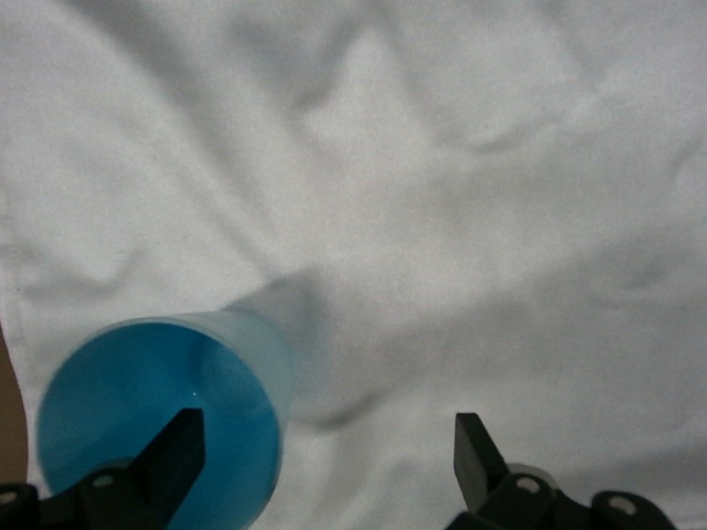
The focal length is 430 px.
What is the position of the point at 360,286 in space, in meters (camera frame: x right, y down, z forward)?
(0.002, 0.008, 0.207)

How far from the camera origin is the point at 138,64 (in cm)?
20.1

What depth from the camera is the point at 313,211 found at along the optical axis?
0.674 feet

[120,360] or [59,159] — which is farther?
[59,159]

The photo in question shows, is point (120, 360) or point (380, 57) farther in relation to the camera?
point (380, 57)

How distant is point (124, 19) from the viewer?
199 millimetres

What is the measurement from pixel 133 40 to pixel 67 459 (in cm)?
18.2

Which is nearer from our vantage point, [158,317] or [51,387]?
[51,387]

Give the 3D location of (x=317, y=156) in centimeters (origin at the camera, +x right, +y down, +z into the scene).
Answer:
(-1.9, -5.4, 20.4)

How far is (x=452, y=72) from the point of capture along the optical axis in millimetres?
201

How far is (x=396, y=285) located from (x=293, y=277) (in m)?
0.05

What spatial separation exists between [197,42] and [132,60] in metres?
0.03

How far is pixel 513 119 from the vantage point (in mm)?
202

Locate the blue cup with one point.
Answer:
(154, 424)

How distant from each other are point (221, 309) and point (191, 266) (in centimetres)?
2.5

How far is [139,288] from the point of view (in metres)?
0.21

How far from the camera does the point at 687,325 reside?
0.668 ft

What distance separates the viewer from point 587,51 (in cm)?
20.0
